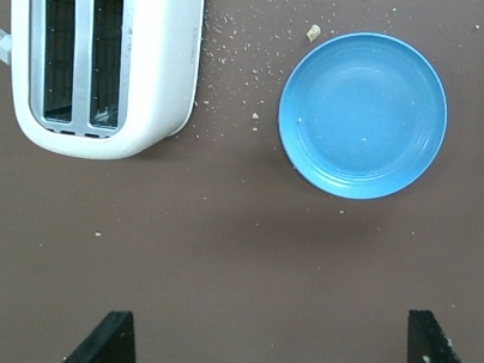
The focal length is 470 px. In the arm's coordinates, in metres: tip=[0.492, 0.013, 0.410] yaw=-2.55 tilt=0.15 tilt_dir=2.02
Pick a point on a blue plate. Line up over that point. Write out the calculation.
Blue plate: at (363, 104)
Where the gripper would land: (301, 116)
Gap right in the image ~ 0.075 m
Gap up in the image ~ 0.012 m
Image right, in the arm's axes = (cos(yaw), sin(yaw)) = (cos(-2.55), sin(-2.55)) = (-0.830, -0.558)
Image up, in the arm's axes = (-sin(yaw), cos(yaw)) = (0.558, -0.830)
Move = gap right * image right + gap up * image up = 0.075 * (-0.830, -0.558) + 0.012 * (0.558, -0.830) = (-0.056, -0.052) m
Target = tip + move = (0.492, 0.013) + (-0.056, -0.052) = (0.436, -0.039) m
Length of the move = sqrt((-0.056)**2 + (-0.052)**2) = 0.076 m
Lined up before the move (within 0.02 m)? 0.076 >= 0.02, so no
